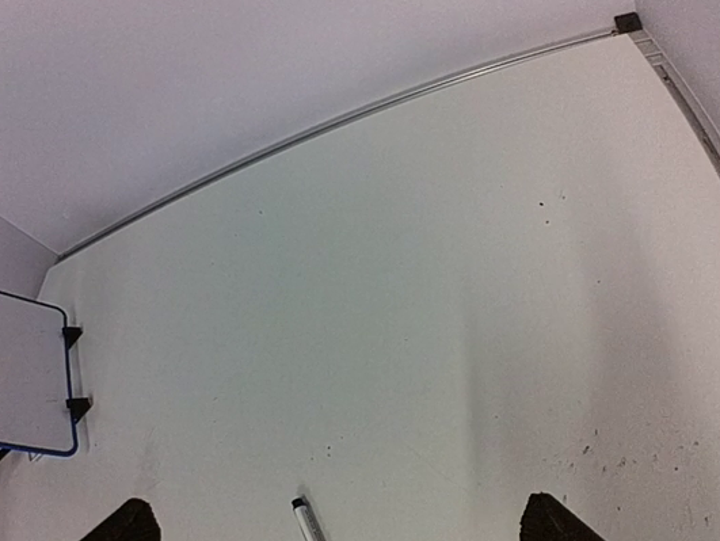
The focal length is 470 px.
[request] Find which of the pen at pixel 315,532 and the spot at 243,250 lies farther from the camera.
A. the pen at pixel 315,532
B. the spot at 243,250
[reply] B.
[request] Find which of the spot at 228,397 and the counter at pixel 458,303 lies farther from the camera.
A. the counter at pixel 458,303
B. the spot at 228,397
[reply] B.
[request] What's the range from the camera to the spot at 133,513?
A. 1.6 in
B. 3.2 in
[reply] B.
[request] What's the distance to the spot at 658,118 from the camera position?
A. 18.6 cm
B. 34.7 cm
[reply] B.
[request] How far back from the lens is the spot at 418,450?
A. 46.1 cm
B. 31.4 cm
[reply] B.
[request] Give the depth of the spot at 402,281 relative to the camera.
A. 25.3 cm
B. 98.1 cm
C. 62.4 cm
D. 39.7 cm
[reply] D.
